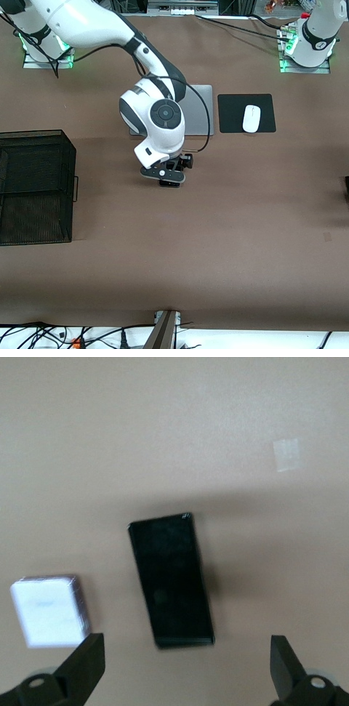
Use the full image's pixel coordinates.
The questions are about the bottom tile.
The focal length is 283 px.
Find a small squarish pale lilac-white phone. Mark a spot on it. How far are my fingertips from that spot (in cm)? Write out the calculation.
Where the fingertips would meet: pixel (188, 641), depth ≈ 16.4 cm
Small squarish pale lilac-white phone: pixel (49, 610), depth ≈ 33.2 cm
Forward = object depth − fingertip depth = 33.2 − 16.4 = 16.8 cm
Right of the fingertips ≈ -17.5 cm
Down from the fingertips ≈ 2.8 cm
Distance = √(forward² + right² + down²) = √(16.8² + (-17.5)² + 2.8²) = 24.4 cm
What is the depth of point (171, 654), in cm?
34.9
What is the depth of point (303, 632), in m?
0.329
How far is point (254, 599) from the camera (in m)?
0.323
